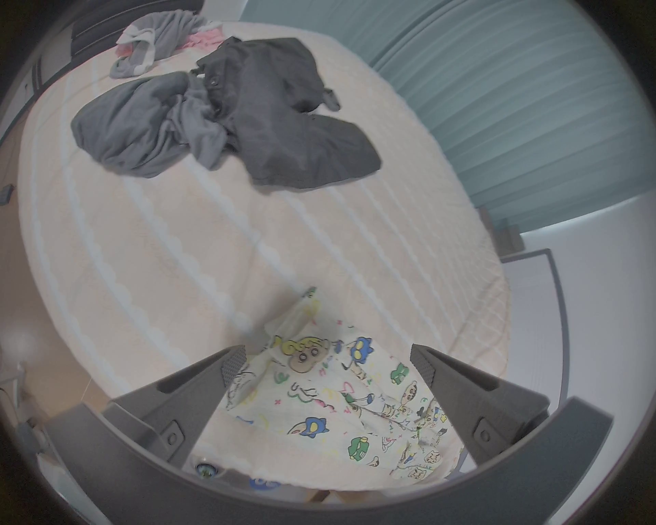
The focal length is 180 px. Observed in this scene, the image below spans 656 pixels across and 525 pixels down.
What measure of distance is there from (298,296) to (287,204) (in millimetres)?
124

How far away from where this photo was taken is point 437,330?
0.365 meters

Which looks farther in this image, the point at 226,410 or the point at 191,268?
the point at 191,268

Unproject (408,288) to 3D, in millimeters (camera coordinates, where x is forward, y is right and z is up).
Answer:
(331, 161, -50)

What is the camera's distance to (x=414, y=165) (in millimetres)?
508

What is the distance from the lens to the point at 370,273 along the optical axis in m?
0.282

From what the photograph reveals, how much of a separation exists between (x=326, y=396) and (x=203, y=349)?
14.9 cm

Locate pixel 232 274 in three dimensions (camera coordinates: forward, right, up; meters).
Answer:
(0.180, -0.104, -0.012)

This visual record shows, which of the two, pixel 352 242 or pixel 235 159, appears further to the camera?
pixel 352 242

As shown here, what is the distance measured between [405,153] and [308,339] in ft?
1.978

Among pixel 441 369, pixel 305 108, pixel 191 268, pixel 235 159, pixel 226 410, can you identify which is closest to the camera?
pixel 441 369

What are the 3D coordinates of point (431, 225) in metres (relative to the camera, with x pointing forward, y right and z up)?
(0.455, 0.297, 0.107)

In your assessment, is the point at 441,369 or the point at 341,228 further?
the point at 341,228

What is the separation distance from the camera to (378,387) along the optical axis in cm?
23.5

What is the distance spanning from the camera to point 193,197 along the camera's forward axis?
170 millimetres

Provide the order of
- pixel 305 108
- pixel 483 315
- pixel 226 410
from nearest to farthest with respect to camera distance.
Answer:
pixel 226 410 < pixel 305 108 < pixel 483 315

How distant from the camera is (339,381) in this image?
19.0 cm

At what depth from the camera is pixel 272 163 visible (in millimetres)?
181

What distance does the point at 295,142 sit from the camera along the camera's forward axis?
0.193 m

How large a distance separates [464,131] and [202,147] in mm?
1526

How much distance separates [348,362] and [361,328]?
0.184 feet

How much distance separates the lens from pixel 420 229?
1.351 feet

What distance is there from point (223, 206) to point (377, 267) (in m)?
0.246
